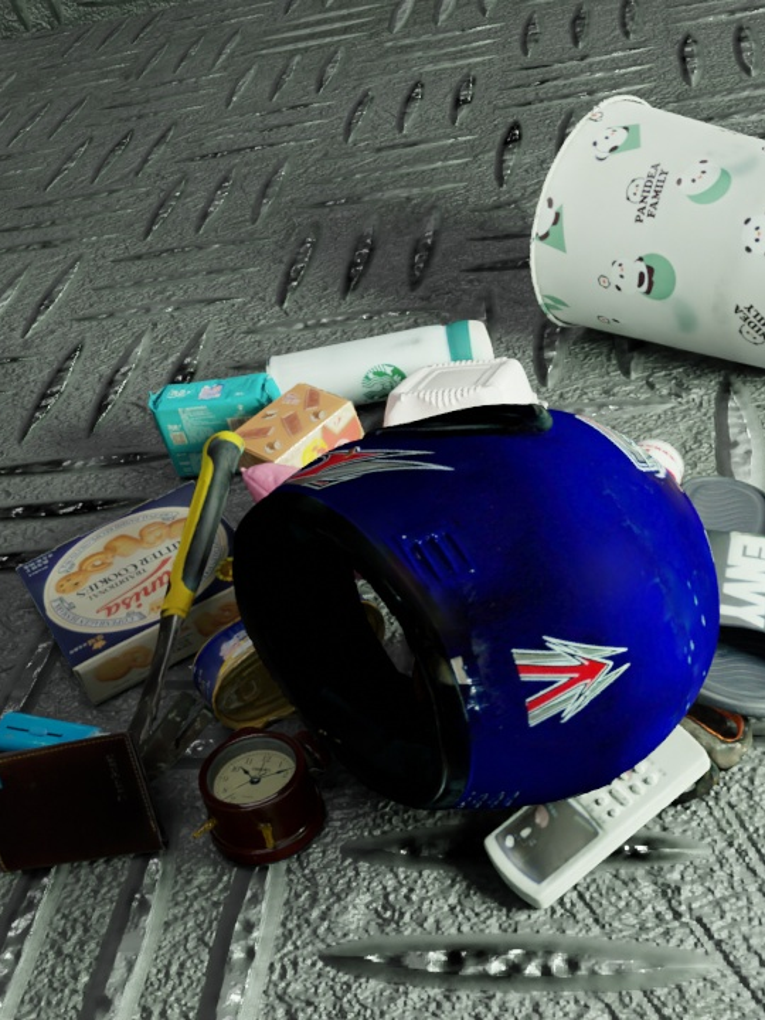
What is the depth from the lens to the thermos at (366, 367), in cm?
130.7
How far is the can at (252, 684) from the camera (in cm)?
99.0
